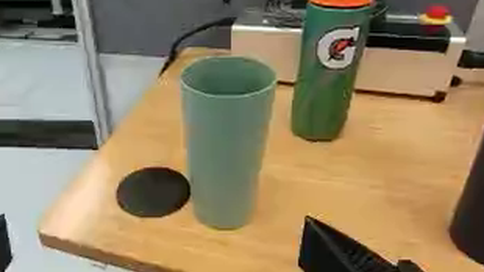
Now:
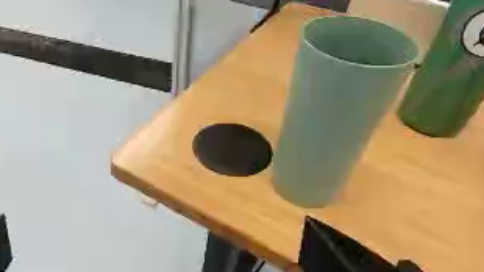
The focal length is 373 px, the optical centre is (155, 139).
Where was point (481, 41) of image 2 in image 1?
[332, 56]
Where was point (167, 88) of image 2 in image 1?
[94, 145]
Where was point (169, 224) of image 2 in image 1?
out of view
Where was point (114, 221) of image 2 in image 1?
out of view
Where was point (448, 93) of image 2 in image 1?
[323, 102]
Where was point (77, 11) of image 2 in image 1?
out of view
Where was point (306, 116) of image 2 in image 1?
[203, 148]
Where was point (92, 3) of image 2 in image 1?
[7, 78]
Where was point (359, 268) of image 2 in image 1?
on the gripper
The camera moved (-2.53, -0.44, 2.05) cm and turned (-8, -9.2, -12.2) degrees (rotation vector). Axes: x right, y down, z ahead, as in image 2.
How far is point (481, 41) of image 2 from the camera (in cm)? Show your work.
Same point in image 1: (332, 56)
Lens distortion: too large to triangulate
Depth by eye ~ 37.2 cm
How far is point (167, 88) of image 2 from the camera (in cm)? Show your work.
Same point in image 1: (94, 145)
Lens distortion: small
Without the rotation = (94, 145) rotated by (8, 9.2, 12.2) degrees = (159, 87)
Parallax in x = 159 - 167 = -8 px, too small to triangulate
Depth by eye ~ 173.8 cm
